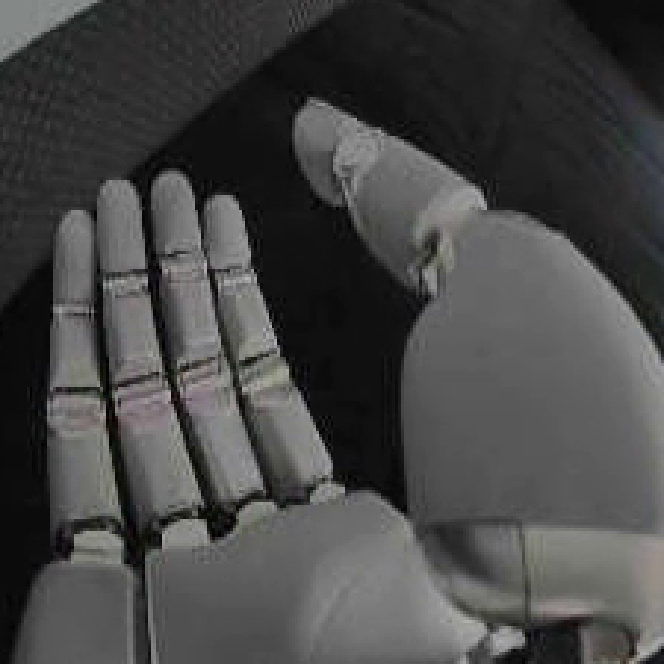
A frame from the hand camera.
(1) Range to the spot at [66, 116]?
Solution: About 17.5 cm
(2) Which is the far one, the spot at [125, 131] or the spot at [10, 190]?
Solution: The spot at [125, 131]
(3) Depth-wise, the spot at [190, 110] or the spot at [122, 42]: which comes first?
Solution: The spot at [122, 42]
(4) So how far away from us is the spot at [125, 30] in this picture?
Solution: About 17.6 cm
(5) How far does the camera sit from the spot at [151, 19]?
Solution: About 18.8 cm
(6) How far is the spot at [10, 190] to the spot at [151, 19]?
Solution: About 11.2 cm
